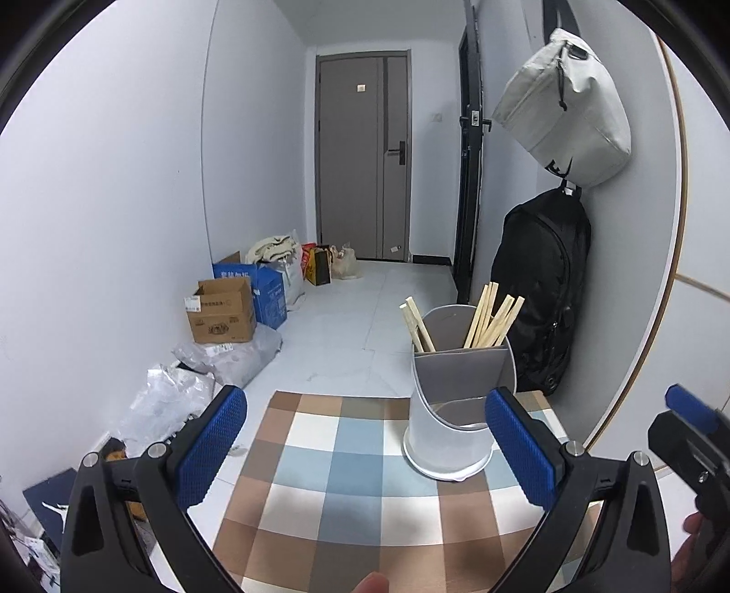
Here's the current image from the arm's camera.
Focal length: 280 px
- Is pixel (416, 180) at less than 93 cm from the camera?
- No.
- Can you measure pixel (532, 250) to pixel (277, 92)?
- Roughly 202.6 cm in a straight line.
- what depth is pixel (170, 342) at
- About 94.6 cm from the camera.
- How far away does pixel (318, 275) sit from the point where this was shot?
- Approximately 195.5 cm.
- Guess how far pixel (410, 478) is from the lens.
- The camera is 28.7 cm from pixel (410, 478).
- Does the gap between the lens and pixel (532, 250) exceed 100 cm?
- No.
